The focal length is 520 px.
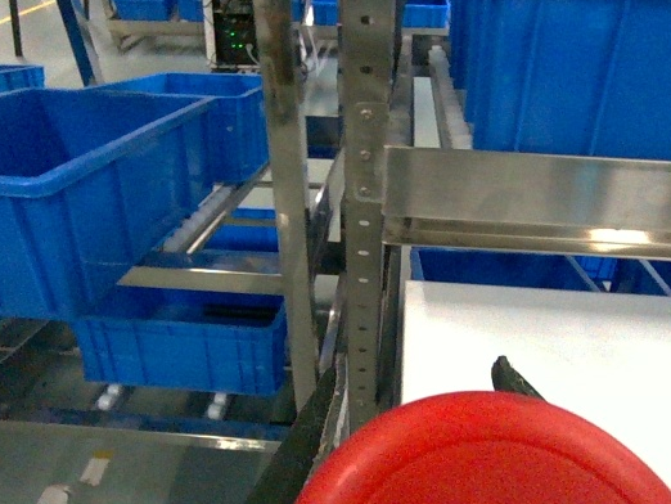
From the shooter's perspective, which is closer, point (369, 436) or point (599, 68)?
point (369, 436)

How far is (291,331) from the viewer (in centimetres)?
77.2

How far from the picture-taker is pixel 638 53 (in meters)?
0.425

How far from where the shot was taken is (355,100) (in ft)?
1.912

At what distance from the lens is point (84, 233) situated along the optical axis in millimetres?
593

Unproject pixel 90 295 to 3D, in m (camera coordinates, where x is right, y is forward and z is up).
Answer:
(-0.281, 0.616, -0.050)

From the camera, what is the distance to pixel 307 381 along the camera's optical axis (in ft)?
2.744

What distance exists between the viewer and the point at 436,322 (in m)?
0.547

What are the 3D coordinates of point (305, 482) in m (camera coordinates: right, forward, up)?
(-0.004, 0.070, -0.032)

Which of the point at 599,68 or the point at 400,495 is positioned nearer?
the point at 400,495

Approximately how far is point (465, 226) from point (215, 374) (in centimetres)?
68.4

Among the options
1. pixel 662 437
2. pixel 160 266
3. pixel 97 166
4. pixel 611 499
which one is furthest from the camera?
pixel 160 266

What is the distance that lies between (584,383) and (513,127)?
0.828 feet

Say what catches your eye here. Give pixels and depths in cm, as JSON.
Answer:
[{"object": "red button", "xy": [495, 486], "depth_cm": 7.2}]

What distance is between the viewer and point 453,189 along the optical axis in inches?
18.99

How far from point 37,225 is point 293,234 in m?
0.278

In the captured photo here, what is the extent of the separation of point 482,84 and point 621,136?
0.448 ft

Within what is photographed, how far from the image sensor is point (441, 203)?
0.491 m
